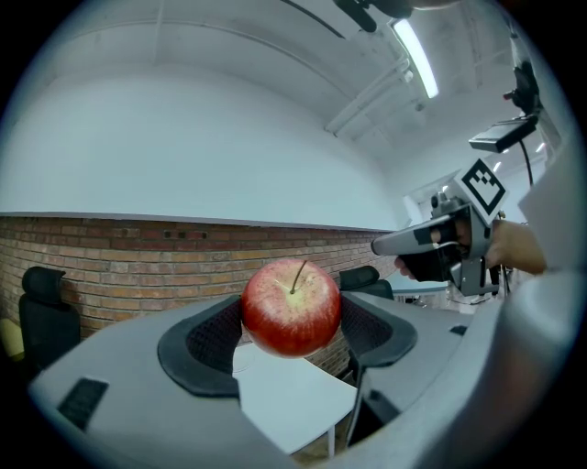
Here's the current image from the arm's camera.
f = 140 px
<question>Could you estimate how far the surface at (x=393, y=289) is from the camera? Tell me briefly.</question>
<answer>Depth: 114.1 centimeters.</answer>
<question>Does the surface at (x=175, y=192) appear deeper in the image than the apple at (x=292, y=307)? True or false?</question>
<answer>true</answer>
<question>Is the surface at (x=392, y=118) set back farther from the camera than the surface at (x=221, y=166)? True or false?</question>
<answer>true</answer>
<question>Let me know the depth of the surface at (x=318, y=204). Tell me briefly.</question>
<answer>101.3 centimeters or so.</answer>
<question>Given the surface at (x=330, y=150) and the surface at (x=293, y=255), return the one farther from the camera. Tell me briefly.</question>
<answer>The surface at (x=330, y=150) is further.</answer>
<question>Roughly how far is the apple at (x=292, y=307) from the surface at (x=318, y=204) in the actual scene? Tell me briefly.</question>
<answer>approx 99.4 centimeters</answer>
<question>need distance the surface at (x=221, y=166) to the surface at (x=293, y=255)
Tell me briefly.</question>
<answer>Estimated: 70.4 centimeters.</answer>
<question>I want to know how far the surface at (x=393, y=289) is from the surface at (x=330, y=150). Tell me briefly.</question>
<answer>Straight line: 162.0 centimeters.</answer>
